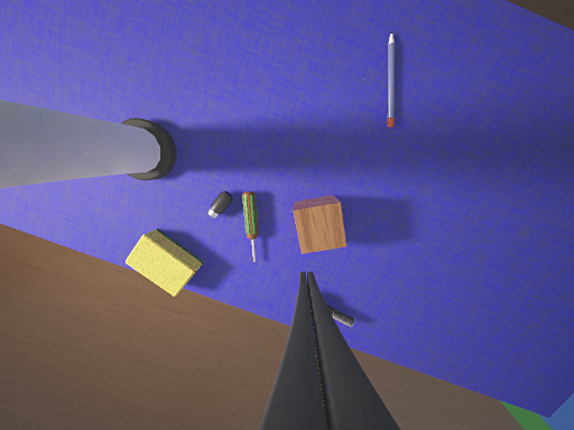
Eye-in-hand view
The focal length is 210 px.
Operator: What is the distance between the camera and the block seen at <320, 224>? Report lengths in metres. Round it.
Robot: Roughly 0.28 m from the viewpoint.
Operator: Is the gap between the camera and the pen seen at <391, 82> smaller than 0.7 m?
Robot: Yes
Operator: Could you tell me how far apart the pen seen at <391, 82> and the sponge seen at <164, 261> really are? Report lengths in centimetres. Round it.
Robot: Roughly 43 cm in a straight line.
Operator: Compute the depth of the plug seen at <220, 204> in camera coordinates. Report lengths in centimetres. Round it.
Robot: 32 cm, roughly.
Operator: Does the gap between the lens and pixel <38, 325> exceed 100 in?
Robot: No
